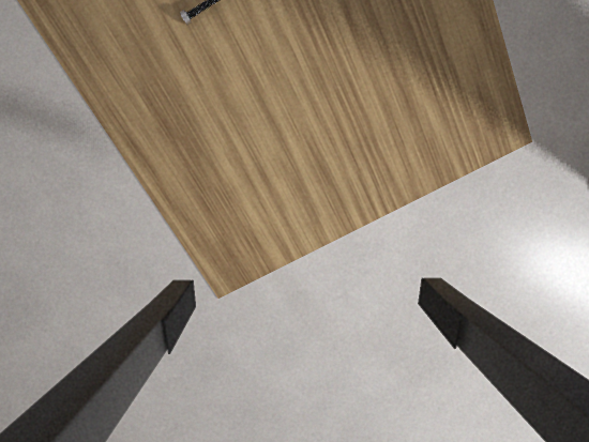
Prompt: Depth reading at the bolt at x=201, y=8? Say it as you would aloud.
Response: one hundred seventy-three millimetres

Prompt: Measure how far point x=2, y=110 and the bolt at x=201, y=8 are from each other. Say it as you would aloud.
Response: one hundred fifty-two millimetres

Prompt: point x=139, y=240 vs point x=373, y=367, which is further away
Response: point x=373, y=367

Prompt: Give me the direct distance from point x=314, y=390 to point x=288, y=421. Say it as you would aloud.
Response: forty-three millimetres

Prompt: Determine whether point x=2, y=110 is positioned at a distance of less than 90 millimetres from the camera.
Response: no

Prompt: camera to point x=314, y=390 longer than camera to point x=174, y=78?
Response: yes

